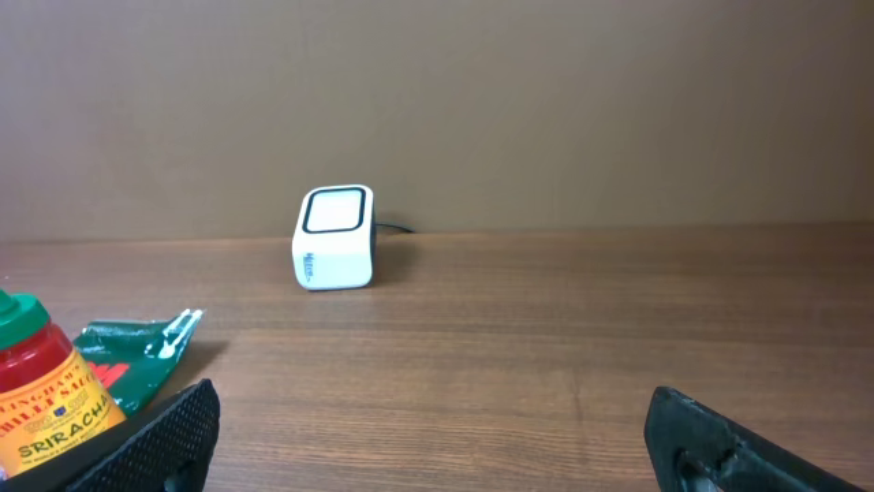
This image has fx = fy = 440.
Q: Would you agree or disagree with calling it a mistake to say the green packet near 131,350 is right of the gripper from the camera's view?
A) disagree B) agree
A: B) agree
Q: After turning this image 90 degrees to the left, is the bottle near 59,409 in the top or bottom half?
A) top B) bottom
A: B) bottom
